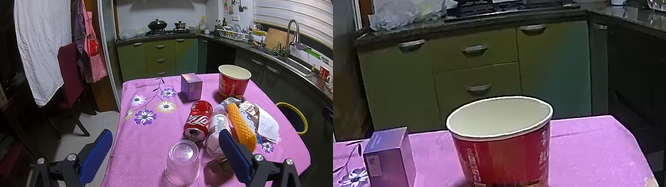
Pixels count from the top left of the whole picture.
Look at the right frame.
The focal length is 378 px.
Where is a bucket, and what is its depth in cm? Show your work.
Location: (500, 148)
Opposite edges: (456, 150), (549, 150)
Size in the image = 549 - 456 = 93 px
Physical size ≈ 11.0 cm
Distance from the camera = focal length × physical size / size in the image = 378 × 11.0 / 93 = 44.7 cm
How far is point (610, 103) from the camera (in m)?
1.86
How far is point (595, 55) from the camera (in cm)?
195.6
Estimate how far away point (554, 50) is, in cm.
200.4
